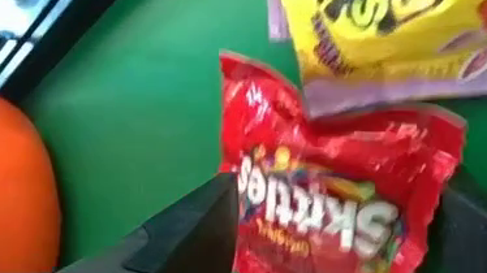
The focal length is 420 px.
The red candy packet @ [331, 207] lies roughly 7 mm from the fingertips.
